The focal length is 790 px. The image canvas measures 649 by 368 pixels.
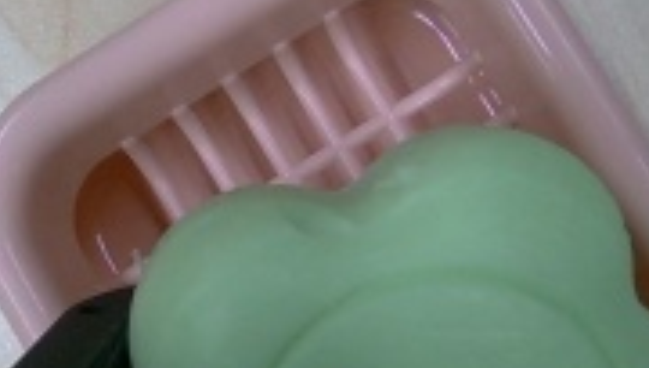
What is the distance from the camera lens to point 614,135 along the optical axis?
10.4cm

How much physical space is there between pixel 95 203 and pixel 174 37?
0.028 m

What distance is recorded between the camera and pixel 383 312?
6.8cm

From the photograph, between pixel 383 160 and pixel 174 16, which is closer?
pixel 383 160

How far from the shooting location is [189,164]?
4.83 inches

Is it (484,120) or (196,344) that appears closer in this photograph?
(196,344)

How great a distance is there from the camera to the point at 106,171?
12.2 centimetres

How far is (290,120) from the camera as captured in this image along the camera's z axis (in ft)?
0.398

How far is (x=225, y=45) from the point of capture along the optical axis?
109 mm

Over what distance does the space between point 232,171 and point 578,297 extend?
6.5 cm

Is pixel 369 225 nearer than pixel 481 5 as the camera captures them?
Yes

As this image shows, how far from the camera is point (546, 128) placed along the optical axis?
0.109 metres

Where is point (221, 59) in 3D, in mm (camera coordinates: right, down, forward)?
(-14, -17, 109)

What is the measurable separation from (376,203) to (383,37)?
0.176 ft

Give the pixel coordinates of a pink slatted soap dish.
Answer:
[113,160]

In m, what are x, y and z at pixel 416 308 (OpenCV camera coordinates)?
(0.008, 0.011, 0.068)

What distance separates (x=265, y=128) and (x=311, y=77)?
0.010m

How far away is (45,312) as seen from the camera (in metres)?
0.104
